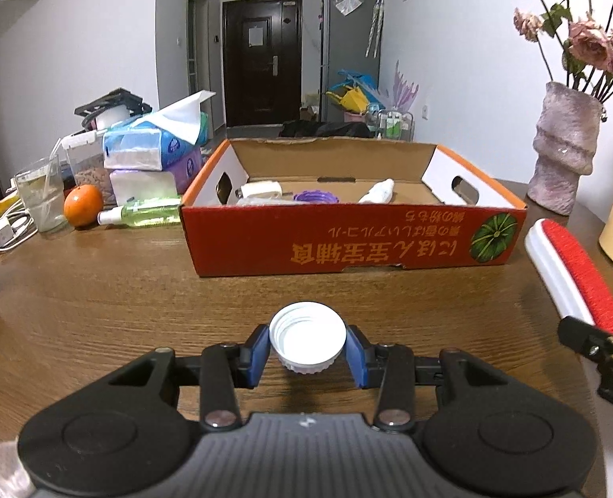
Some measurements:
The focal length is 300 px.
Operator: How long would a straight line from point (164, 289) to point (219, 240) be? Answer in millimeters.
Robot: 70 millimeters
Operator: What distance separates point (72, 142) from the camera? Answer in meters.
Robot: 0.321 meters
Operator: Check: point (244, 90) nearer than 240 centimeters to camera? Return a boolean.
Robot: false
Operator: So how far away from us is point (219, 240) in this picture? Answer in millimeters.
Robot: 233 millimeters
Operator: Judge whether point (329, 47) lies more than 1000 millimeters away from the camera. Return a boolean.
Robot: true
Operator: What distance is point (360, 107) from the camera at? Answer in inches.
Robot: 87.8 inches
